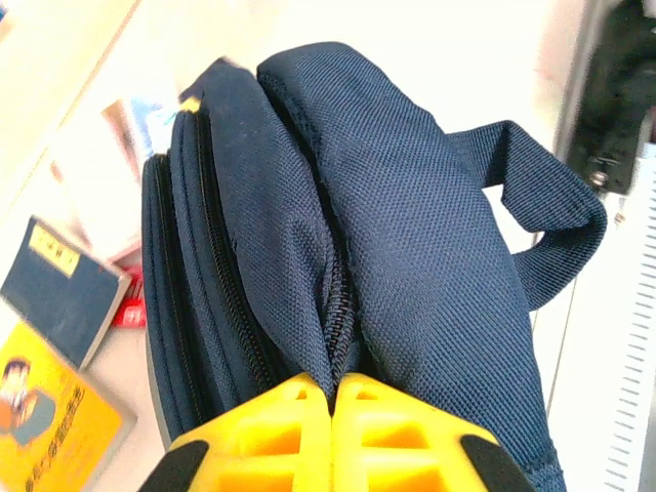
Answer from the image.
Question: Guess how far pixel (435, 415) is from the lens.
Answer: Approximately 2.8in.

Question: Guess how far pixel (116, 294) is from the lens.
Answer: Approximately 19.2in.

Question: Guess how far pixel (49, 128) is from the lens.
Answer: Approximately 25.5in.

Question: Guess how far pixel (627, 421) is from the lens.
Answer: Approximately 15.0in.

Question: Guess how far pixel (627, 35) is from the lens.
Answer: Approximately 14.2in.

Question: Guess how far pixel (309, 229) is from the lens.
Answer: Approximately 3.7in.

